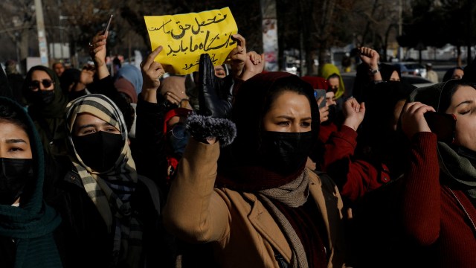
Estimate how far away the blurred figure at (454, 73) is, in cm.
921.9
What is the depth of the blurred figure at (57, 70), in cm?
1277.3
